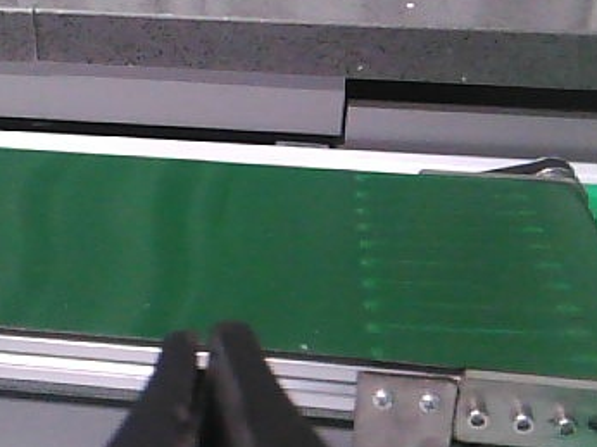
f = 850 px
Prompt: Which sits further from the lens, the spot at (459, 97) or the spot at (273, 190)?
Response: The more distant is the spot at (459, 97).

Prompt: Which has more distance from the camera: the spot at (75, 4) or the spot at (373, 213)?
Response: That's the spot at (75, 4).

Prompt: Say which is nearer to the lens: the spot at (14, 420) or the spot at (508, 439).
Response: Looks like the spot at (508, 439).

